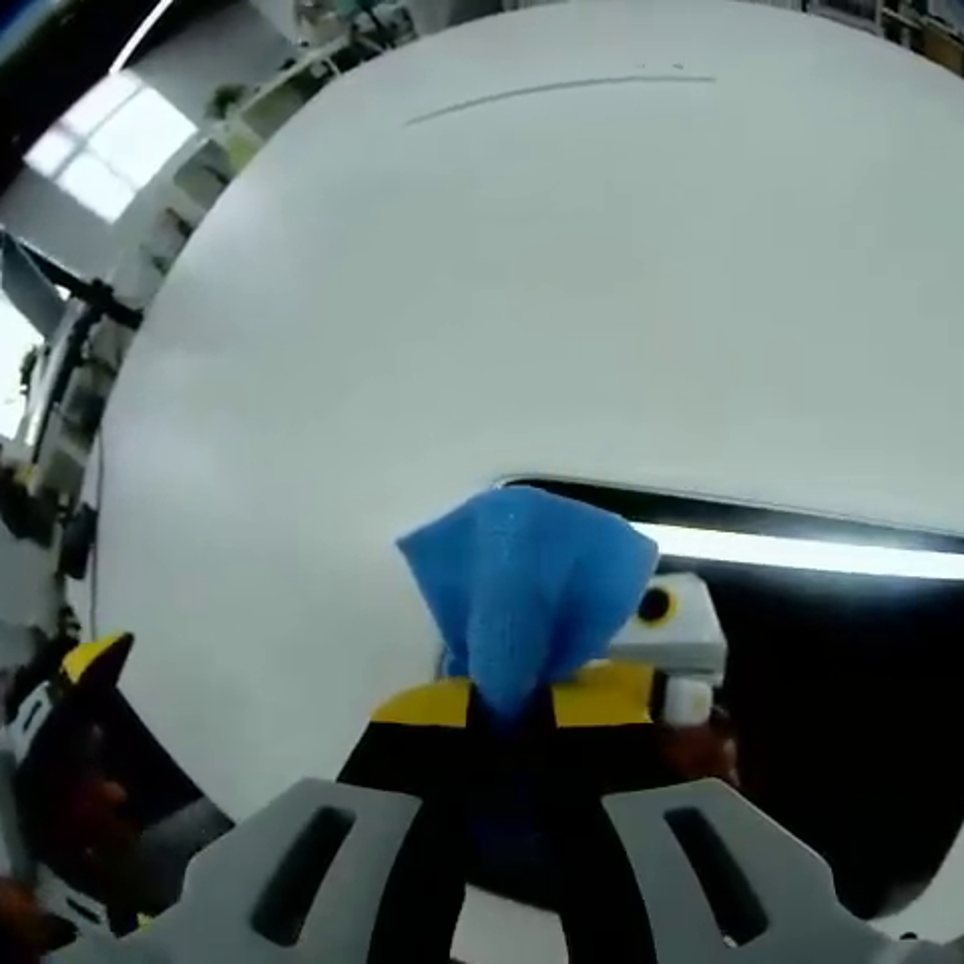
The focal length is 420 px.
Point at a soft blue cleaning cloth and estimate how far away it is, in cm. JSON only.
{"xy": [531, 573], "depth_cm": 10.3}
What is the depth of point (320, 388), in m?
0.211
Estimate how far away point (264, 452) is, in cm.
21.7
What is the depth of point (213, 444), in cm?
24.4
